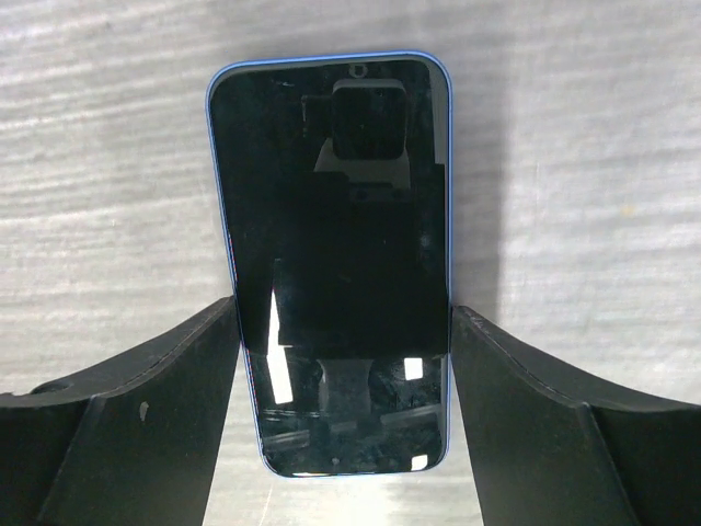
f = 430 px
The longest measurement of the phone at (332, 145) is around 14 cm.
